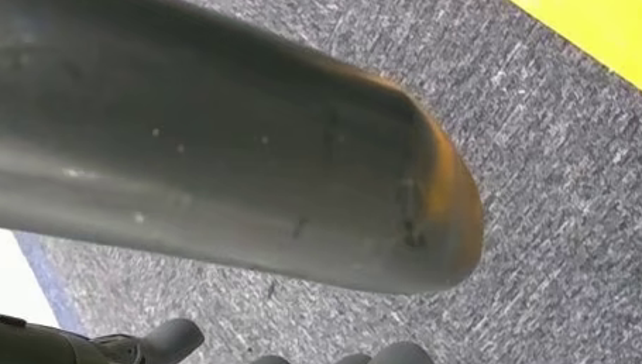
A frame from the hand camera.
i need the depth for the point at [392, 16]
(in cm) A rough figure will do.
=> The point at [392, 16] sits about 80 centimeters away.
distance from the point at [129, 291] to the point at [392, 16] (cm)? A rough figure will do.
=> Straight line: 84 centimeters.
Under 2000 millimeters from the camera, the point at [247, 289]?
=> yes
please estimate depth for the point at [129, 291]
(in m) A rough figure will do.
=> Roughly 1.28 meters from the viewpoint.
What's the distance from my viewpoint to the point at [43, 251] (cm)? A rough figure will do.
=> Roughly 156 centimeters from the viewpoint.
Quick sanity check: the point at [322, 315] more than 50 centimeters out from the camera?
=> yes
